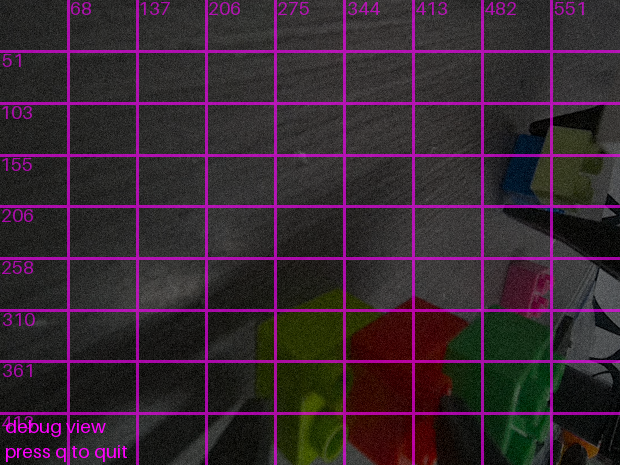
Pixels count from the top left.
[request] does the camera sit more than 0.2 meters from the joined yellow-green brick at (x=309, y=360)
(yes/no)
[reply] No.
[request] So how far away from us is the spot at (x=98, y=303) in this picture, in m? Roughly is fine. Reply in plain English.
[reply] The z-distance from the camera to the spot at (x=98, y=303) is 0.07 meters.
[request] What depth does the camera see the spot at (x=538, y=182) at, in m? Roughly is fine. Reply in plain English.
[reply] Along the camera's viewing axis, the spot at (x=538, y=182) is 0.18 meters out.
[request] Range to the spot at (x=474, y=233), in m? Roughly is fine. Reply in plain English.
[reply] The camera depth at the spot at (x=474, y=233) is 0.19 meters.
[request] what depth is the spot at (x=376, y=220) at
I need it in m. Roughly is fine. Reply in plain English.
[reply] Relative to the camera, the spot at (x=376, y=220) sits at a depth of 0.13 meters.
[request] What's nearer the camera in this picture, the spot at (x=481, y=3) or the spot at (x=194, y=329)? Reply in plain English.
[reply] Out of the spot at (x=481, y=3) and the spot at (x=194, y=329), closest to the camera is the spot at (x=194, y=329).
